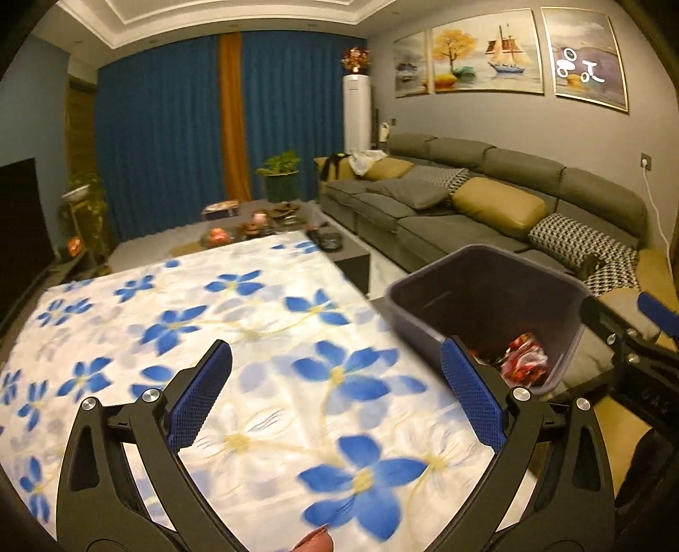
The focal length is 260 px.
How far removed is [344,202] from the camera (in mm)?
2189

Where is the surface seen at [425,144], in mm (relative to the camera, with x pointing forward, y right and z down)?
(2128, 836, -1186)

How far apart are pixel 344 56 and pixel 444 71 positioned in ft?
4.88

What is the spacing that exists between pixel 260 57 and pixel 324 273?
326.1 cm

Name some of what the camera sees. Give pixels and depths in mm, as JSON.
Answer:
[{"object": "flowered tablecloth", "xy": [238, 327], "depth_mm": 315}, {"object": "red-and-white wrapper", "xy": [524, 361], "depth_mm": 300}]

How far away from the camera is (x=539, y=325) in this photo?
305 millimetres

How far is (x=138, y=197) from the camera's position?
7.644ft

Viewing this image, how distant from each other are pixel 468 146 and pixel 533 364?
1.97m

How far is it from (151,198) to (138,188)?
230 mm

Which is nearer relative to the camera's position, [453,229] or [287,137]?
[453,229]

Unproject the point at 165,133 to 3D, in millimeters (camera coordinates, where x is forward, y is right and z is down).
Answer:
(2184, -1971, -1574)

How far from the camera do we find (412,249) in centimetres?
143.5

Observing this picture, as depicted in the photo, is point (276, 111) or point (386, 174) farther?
point (276, 111)

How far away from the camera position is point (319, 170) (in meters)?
2.60

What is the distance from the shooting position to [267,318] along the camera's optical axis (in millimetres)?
333

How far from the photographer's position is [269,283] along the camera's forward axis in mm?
407

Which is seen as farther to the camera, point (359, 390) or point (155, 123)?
point (155, 123)

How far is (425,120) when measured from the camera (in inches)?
88.78
